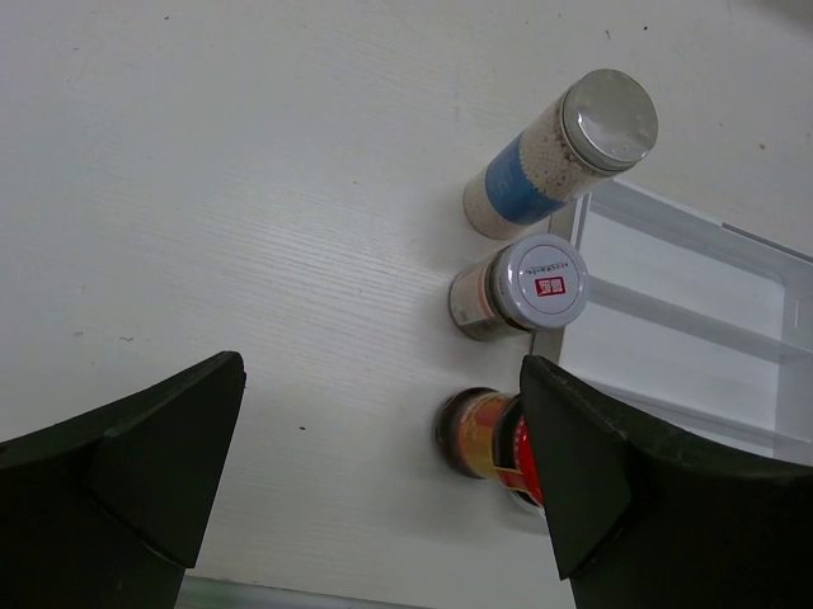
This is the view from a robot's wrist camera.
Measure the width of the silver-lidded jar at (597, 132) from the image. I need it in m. Approximately 0.055 m.
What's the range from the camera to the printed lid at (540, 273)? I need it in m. 0.309 m.
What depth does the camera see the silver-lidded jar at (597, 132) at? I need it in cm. About 27.0 cm from the camera.
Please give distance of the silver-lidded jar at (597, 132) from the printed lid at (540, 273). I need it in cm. Approximately 8.6 cm.
